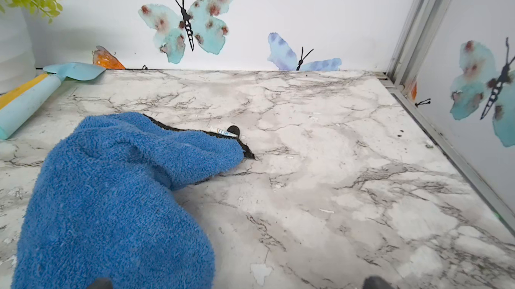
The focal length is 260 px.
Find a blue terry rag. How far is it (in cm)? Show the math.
Location: (107, 223)
Edge pixels: (24, 221), (214, 268)
Size in the image = sqrt((214 - 24)^2 + (268 - 221)^2) = 196 px
True size ≈ 12.6 cm
Depth = focal length * true size / size in the image = 260 * 12.6 / 196 = 16.7 cm
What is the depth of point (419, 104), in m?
0.41
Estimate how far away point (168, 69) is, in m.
0.47
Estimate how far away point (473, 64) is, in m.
0.33
